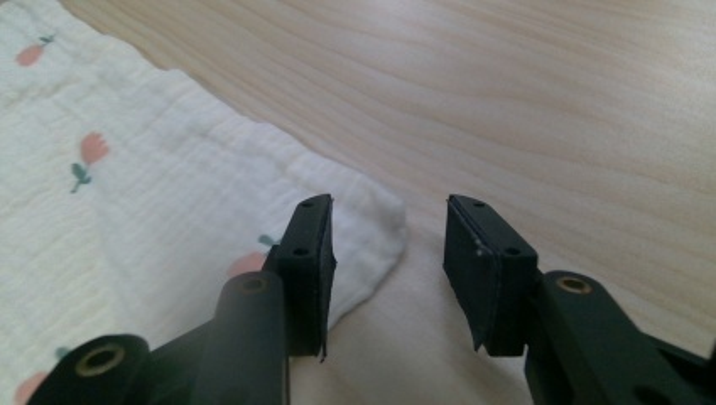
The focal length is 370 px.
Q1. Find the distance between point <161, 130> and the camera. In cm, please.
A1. 15.9 cm

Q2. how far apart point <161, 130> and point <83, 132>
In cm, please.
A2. 3.9 cm

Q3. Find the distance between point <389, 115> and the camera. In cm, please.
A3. 14.7 cm

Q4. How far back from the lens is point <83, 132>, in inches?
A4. 6.5 in

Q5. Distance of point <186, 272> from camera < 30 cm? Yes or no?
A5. yes

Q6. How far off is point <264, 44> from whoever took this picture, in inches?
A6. 6.9 in

